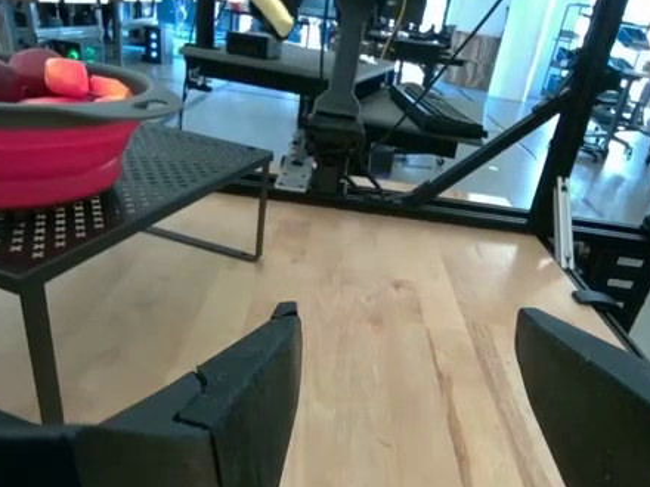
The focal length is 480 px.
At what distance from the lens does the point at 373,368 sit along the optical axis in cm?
43.5

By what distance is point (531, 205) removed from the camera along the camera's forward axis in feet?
2.531

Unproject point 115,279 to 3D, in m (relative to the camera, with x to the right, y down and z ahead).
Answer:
(-0.218, 0.038, 0.519)

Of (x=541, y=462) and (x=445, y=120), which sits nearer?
(x=541, y=462)

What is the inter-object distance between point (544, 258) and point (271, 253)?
40.6 centimetres

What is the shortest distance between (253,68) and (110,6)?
14.186 feet

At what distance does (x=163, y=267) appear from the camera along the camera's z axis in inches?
21.71

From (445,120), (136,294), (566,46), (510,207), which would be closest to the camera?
(136,294)

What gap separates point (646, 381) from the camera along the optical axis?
0.067 metres

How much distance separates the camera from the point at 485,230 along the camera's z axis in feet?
2.492

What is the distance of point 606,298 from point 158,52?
5322 millimetres

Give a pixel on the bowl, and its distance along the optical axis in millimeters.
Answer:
(6, 127), 275 millimeters

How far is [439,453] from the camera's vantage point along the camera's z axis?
0.355m

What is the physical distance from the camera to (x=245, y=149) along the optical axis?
53.3 cm

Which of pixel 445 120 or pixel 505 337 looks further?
pixel 445 120

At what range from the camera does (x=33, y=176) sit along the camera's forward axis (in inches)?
12.11

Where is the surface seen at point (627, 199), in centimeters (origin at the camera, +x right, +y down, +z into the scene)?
(217.7, -31.4, 326.3)

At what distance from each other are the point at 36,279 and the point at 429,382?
1.027 feet
